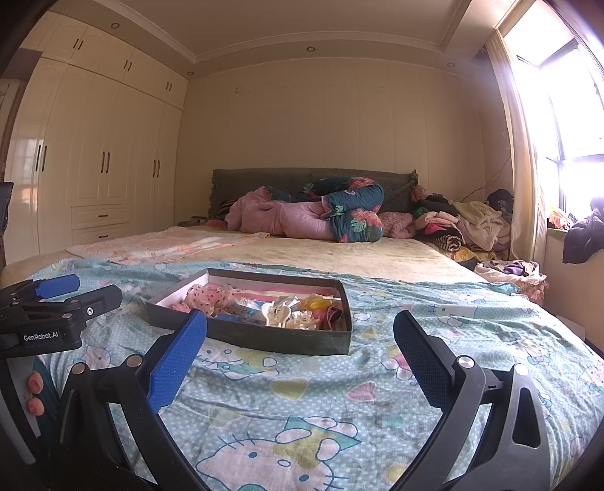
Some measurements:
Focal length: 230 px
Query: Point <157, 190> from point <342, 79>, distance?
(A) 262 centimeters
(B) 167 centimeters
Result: (A) 262 centimeters
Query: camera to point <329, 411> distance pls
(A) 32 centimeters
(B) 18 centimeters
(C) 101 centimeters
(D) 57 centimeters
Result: (B) 18 centimeters
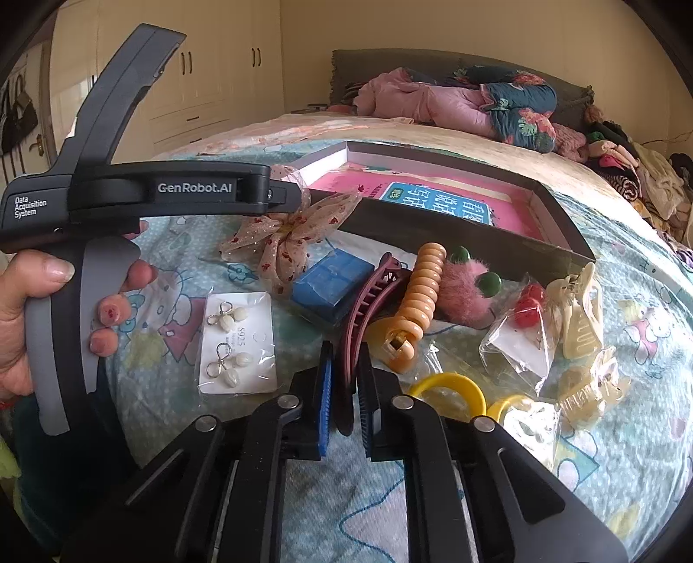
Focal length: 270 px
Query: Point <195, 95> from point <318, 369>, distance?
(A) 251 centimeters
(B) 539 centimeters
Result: (A) 251 centimeters
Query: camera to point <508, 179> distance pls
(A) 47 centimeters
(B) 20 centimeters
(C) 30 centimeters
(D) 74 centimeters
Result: (C) 30 centimeters
